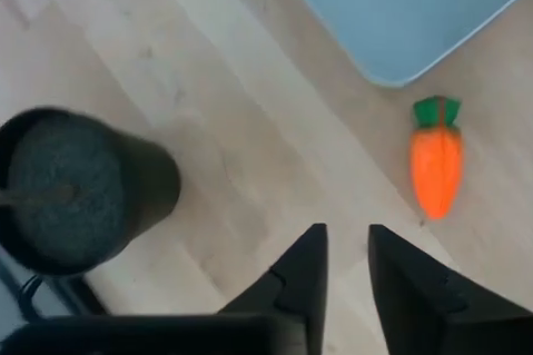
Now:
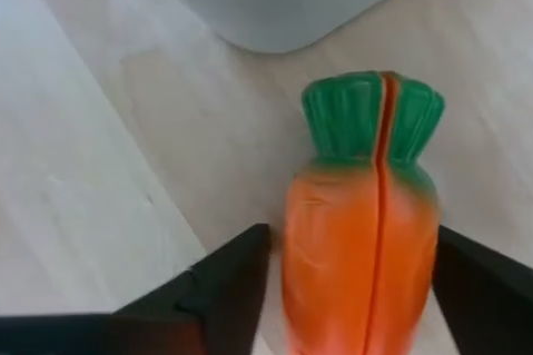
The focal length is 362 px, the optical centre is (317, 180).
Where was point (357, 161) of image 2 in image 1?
[434, 125]
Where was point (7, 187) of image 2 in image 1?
[301, 152]
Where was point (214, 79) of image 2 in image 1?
[375, 103]
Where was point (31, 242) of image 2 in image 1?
[312, 171]
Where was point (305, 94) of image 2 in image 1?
[414, 106]
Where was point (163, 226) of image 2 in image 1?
[360, 160]
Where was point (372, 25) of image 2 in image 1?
[434, 74]
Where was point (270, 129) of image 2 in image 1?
[398, 119]
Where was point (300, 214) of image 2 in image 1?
[418, 143]
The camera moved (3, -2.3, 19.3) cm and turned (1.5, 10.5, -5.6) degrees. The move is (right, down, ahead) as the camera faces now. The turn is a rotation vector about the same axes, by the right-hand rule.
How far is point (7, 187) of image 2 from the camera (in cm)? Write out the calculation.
In image 1: (301, 152)
Lens distortion: too large to triangulate
Estimated depth ≈ 11.3 cm
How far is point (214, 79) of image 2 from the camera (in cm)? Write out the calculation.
In image 1: (375, 103)
Lens distortion: small
Without the rotation = (375, 103) rotated by (-1.5, -10.5, 5.6) degrees = (315, 117)
Parallax in x = 315 − 214 = 101 px
Pixels from centre = 315 − 317 = -2 px
Depth = (focal length × move right − pixels from centre × move ahead) / parallax = (362 × 3 − (-2) × 19.3) / 101 = (1086 − (-38.6)) / 101 = 1124.6 / 101 = 11.1 cm
